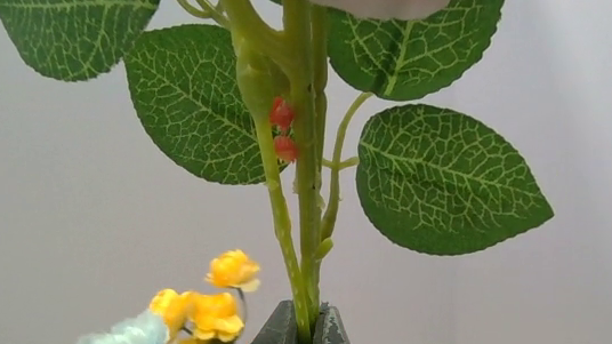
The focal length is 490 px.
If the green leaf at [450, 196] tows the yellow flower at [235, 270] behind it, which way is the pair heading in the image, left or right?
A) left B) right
B
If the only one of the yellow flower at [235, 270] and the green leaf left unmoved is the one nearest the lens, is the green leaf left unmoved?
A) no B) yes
B
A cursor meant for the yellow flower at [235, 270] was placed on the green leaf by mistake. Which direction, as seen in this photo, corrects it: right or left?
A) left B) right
A
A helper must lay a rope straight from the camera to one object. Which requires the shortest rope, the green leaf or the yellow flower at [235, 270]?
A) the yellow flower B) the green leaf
B
